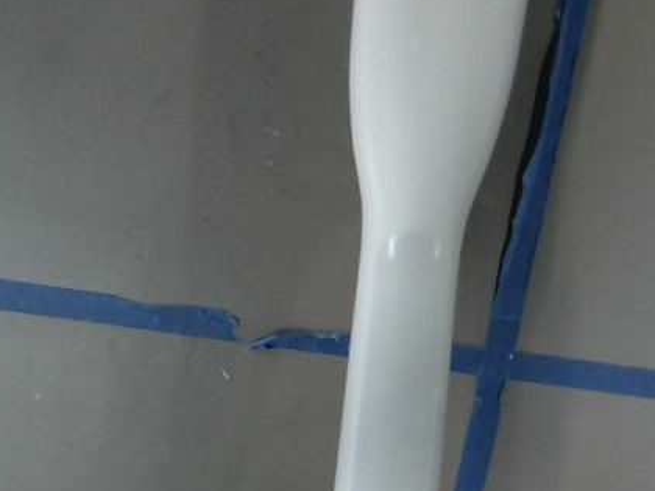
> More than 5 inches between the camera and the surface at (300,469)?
Yes.
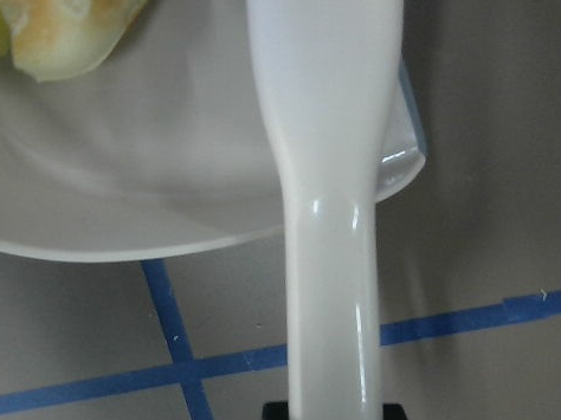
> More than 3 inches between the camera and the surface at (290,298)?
Yes.
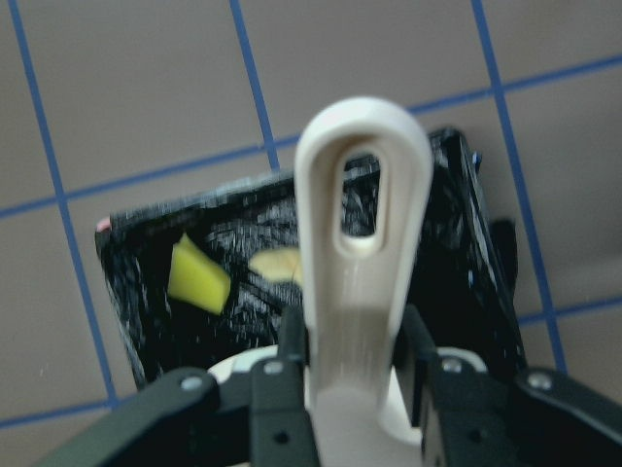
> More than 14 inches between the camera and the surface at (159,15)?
Yes.
